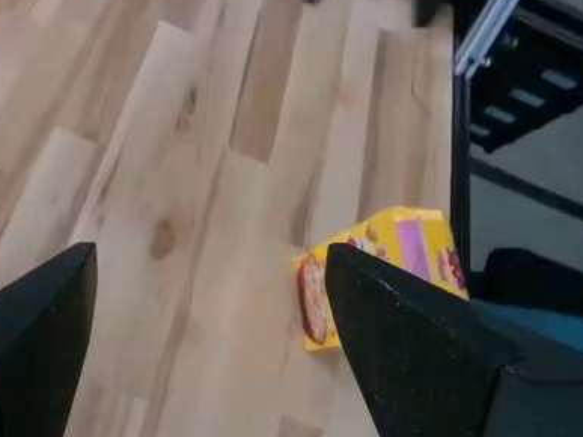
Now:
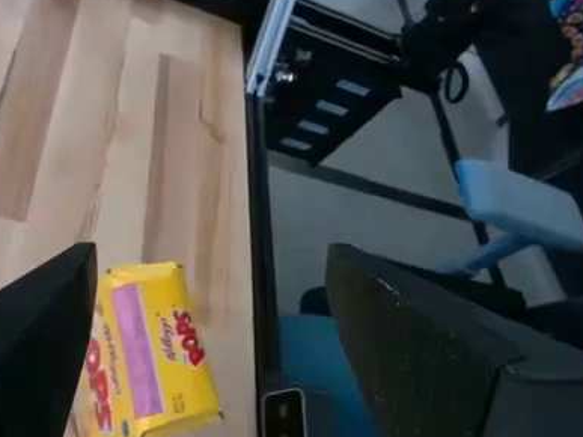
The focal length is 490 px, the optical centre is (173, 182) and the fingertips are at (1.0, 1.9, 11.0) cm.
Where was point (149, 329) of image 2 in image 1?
[429, 256]
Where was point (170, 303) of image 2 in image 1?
[443, 241]
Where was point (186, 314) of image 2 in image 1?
[454, 252]
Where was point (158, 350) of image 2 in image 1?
[435, 273]
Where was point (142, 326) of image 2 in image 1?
[422, 253]
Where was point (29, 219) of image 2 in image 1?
[271, 163]
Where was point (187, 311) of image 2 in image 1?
[455, 250]
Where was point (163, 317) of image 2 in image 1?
[439, 250]
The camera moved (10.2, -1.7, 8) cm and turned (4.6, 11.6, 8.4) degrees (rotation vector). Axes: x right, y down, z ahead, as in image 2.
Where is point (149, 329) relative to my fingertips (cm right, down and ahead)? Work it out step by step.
In image 1: (429, 256)
Lens distortion: small
Corrected for the turn = (429, 256) rotated by (-4.6, -11.6, -8.4) degrees = (326, 260)
Parallax in x = 326 - 149 = 177 px
Pixels from centre = 326 - 173 = 153 px
Depth = (focal length × move right - pixels from centre × move ahead) / parallax = (490 × 10.2 - 153 × 8) / 177 = (4998 - 1224) / 177 = 3774 / 177 = 21.3 cm
Right of the camera = (x - centre x) × depth / focal length = (149 - 173) × 21.3 / 490 = -1.0 cm
Down from the camera = (y - centre y) × depth / focal length = (329 - 182) × 21.3 / 490 = 6.4 cm
Offset = (right, down, depth) - fingertips = (-1.0, 6.4, 21.3) - (1.0, 1.9, 11.0) = (-2.0, 4.5, 10.3) cm
If I closed now, would that point be between the fingertips? no
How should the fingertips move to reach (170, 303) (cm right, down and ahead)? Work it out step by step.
In image 1: (443, 241)
Lens distortion: small
Corrected for the turn = (443, 241) rotated by (-4.6, -11.6, -8.4) degrees = (335, 244)
Parallax in x = 335 - 170 = 165 px
Pixels from centre = 335 - 173 = 162 px
Depth = (focal length × move right - pixels from centre × move ahead) / parallax = (490 × 10.2 - 162 × 8) / 165 = (4998 - 1296) / 165 = 3702 / 165 = 22.4 cm
Right of the camera = (x - centre x) × depth / focal length = (170 - 173) × 22.4 / 490 = -0.1 cm
Down from the camera = (y - centre y) × depth / focal length = (303 - 182) × 22.4 / 490 = 5.5 cm
Offset = (right, down, depth) - fingertips = (-0.1, 5.5, 22.4) - (1.0, 1.9, 11.0) = (-1.1, 3.6, 11.4) cm
If I closed now, would that point be between the fingertips? no
